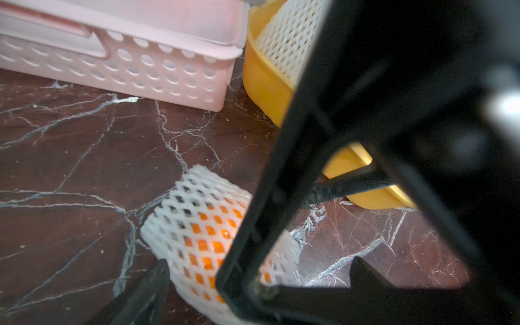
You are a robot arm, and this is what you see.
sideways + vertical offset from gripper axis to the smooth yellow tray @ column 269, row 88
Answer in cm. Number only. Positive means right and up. (+1.0, +6.8)
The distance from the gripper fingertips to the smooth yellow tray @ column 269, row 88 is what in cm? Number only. 13.9
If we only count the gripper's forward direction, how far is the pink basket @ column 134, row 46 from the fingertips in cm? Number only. 8.1
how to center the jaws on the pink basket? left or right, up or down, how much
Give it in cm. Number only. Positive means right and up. (-8.5, +9.8)
